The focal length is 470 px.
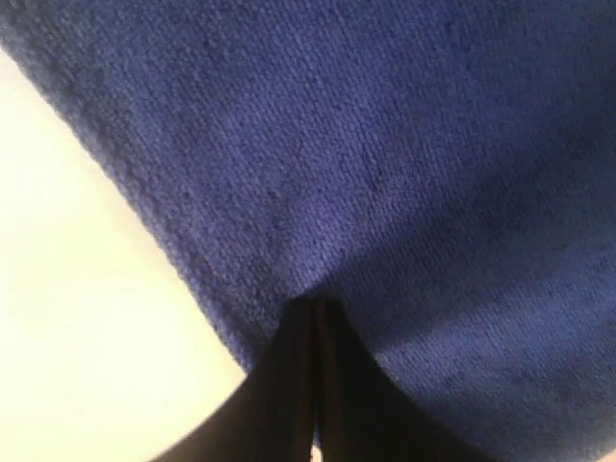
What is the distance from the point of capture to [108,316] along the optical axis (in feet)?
0.404

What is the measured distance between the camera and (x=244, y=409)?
0.072m

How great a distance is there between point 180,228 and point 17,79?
0.047 m

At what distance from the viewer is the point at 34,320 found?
0.395 feet

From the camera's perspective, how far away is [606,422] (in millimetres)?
139

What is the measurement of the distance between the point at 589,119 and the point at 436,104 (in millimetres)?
38

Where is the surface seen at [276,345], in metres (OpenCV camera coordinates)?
(-0.006, 0.026, 0.093)

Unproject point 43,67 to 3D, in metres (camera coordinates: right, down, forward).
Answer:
(-0.053, -0.028, 0.096)

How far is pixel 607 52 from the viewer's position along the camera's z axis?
10.8cm

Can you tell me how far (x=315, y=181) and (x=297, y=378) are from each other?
1.80 inches

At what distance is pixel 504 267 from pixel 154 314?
9.2 centimetres

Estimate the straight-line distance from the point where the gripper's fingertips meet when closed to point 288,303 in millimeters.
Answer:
11

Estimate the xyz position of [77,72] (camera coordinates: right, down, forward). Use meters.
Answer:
(-0.047, -0.028, 0.097)

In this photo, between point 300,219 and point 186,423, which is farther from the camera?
point 186,423

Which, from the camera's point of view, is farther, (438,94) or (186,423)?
(186,423)

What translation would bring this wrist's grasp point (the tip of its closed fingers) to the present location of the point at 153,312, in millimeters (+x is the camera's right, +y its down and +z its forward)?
(-42, -5, 5)

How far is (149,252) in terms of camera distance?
0.120 metres

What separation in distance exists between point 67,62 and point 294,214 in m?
0.057

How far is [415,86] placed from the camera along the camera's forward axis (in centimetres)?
10.7

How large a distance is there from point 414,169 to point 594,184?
0.047 metres

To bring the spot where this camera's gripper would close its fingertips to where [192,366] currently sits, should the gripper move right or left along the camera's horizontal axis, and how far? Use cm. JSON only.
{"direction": "left", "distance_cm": 3.3}

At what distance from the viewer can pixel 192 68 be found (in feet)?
0.328

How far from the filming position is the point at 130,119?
10.1cm

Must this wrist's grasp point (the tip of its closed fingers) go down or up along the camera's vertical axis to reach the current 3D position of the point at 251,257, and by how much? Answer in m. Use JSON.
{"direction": "up", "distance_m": 0.020}

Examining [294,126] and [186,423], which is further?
[186,423]
